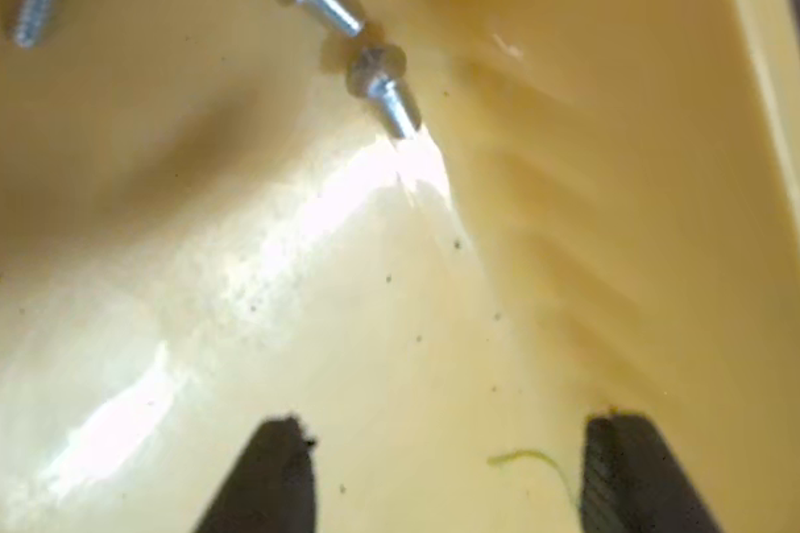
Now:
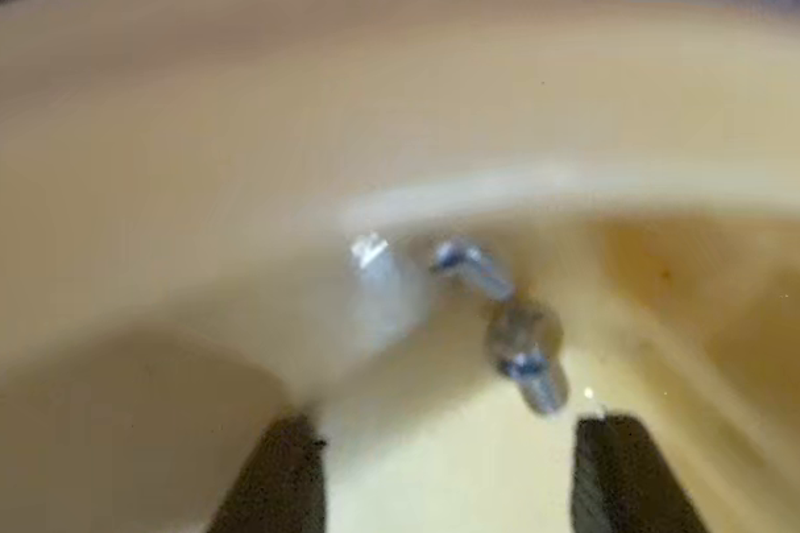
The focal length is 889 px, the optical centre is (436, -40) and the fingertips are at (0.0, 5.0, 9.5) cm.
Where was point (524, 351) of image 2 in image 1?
[377, 75]
